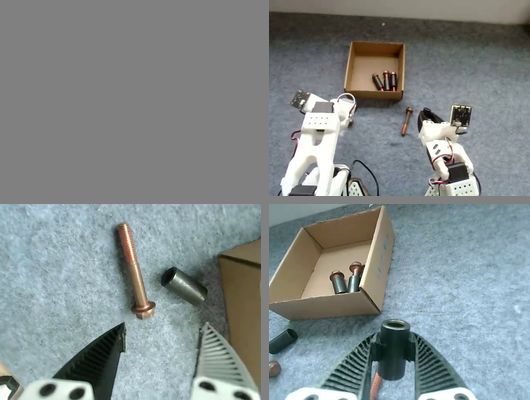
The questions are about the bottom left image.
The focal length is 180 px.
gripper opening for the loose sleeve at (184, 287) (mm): 17
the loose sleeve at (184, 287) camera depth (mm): 142
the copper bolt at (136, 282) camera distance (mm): 143
